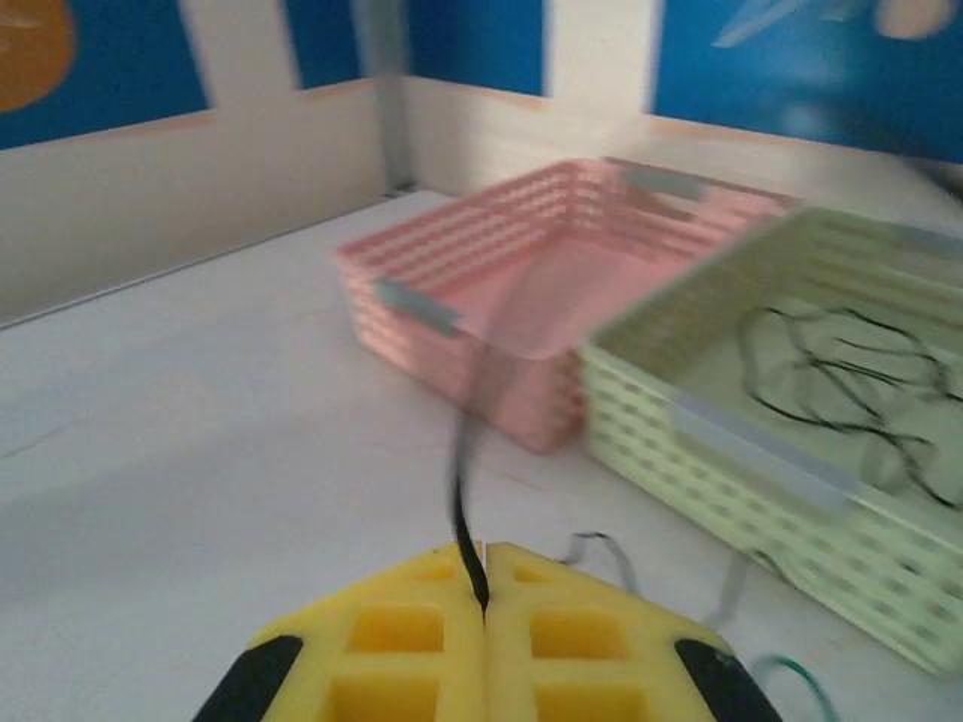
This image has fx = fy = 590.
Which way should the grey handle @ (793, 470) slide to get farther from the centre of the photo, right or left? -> right
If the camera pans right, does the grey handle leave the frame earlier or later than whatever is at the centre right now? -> later
